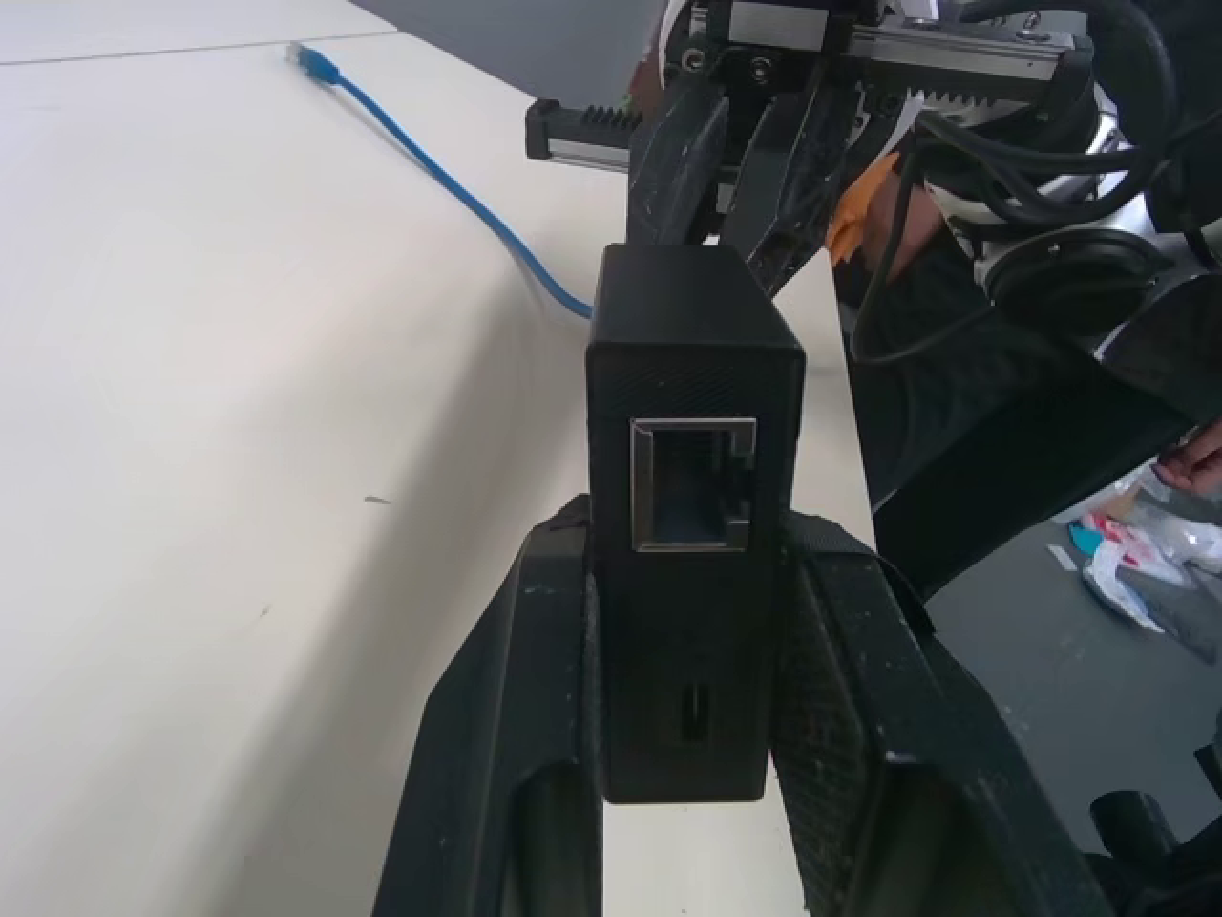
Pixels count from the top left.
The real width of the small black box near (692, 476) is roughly 1.9 centimetres.
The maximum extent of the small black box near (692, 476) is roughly 7.3 centimetres.
